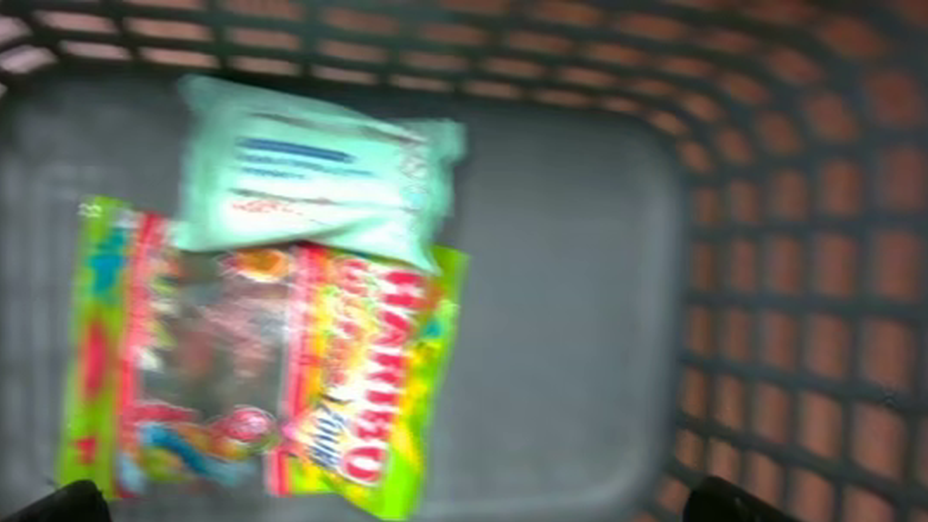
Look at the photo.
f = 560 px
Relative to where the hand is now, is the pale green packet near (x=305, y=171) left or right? Left.
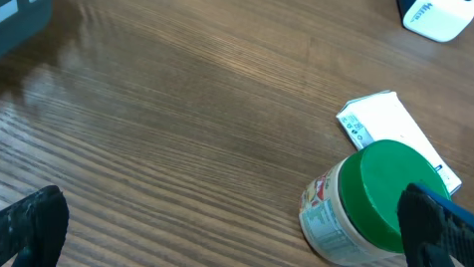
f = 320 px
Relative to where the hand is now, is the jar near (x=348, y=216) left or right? Right.
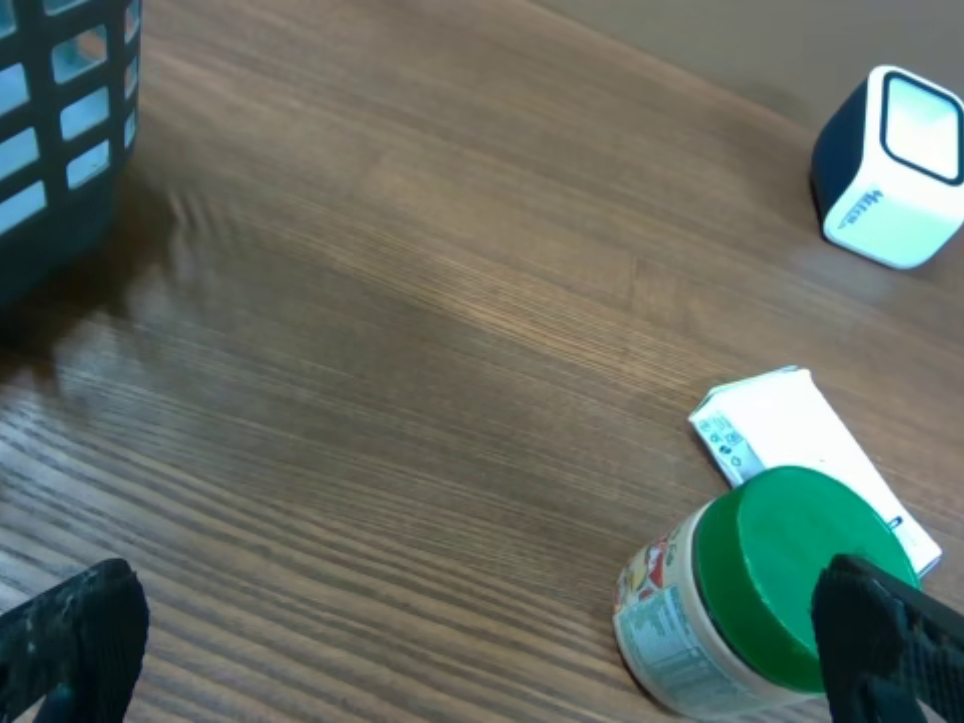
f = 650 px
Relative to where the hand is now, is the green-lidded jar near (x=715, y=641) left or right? Right.
